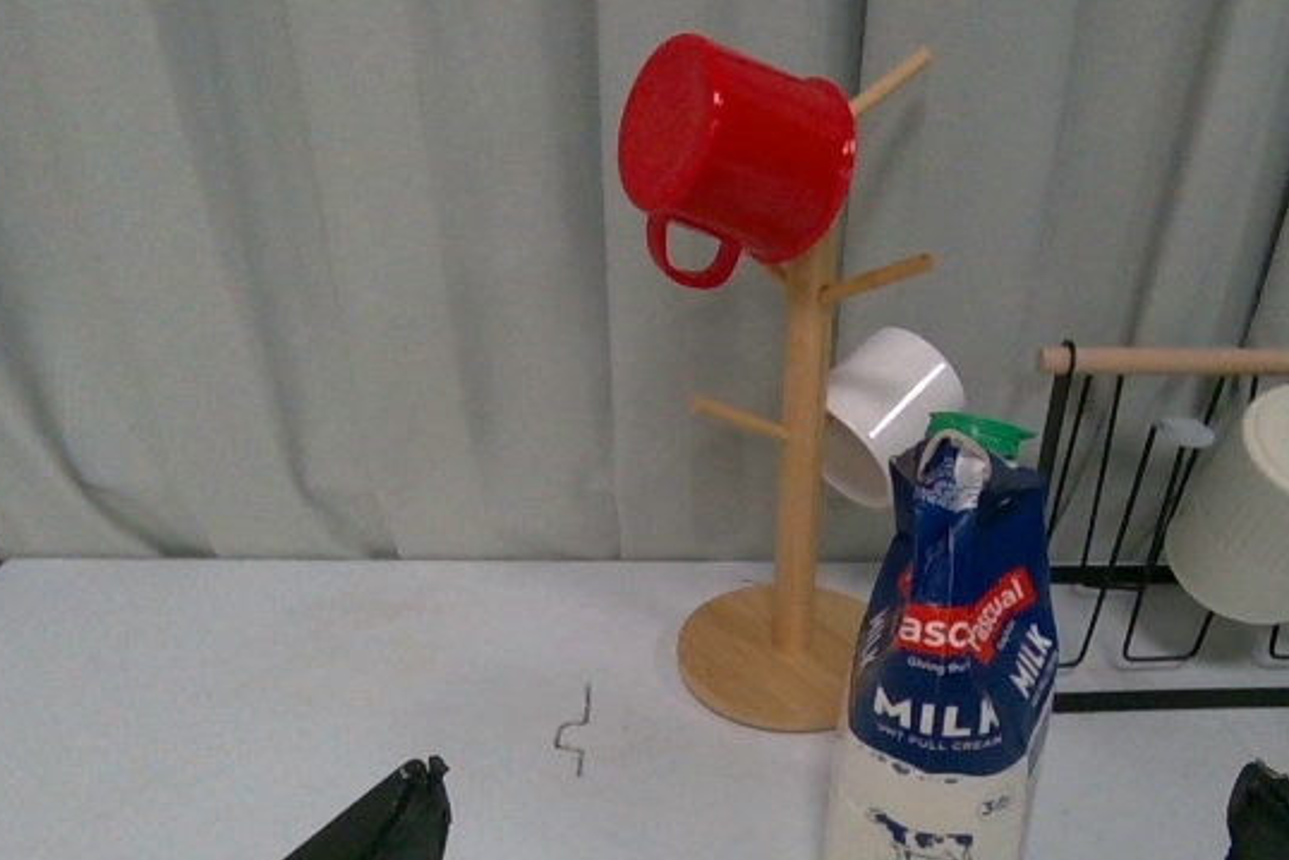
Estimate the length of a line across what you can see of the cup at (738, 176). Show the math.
Physical span ≈ 9.0 cm
Endpoints: (619, 135), (837, 211)
Apparent span = √((837 − 619)² + (211 − 135)²) = 231 px
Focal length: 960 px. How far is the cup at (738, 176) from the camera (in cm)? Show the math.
Depth = focal length × physical span ÷ apparent span = 960 × 9.0 ÷ 231 = 37.4 cm
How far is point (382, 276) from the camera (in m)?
0.491
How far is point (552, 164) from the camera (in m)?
0.474
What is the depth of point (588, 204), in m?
0.488
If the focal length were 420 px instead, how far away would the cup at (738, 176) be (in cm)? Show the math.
Depth = focal length × physical span ÷ apparent span = 420 × 9.0 ÷ 231 = 16.4 cm
